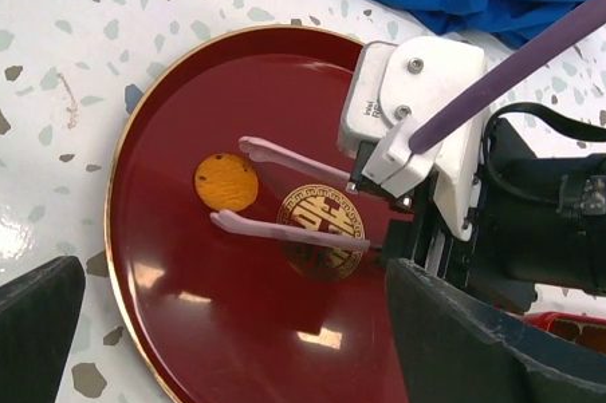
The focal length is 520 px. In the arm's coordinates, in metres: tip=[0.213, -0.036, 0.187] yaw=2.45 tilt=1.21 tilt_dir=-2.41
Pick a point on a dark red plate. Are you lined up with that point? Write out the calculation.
Dark red plate: at (160, 303)
Where the gripper would land if lowered straight down: (136, 321)
Error right in the picture ≈ 0.015 m
Error up in the picture ≈ 0.011 m
Picture right, in the arm's axes = (cos(yaw), sin(yaw)) = (cos(2.45), sin(2.45)) = (-0.770, 0.638)
Picture up, in the arm's axes = (-sin(yaw), cos(yaw)) = (-0.638, -0.770)
Move = error right × picture right + error up × picture up = 0.015 × (-0.770, 0.638) + 0.011 × (-0.638, -0.770) = (-0.019, 0.001) m
Target = tip + move = (0.213, -0.036) + (-0.019, 0.001) = (0.194, -0.035) m
Length of the move = √((-0.019)² + 0.001²) = 0.019 m
Lined up (within 0.02 m)? 0.019 < 0.02, so yes
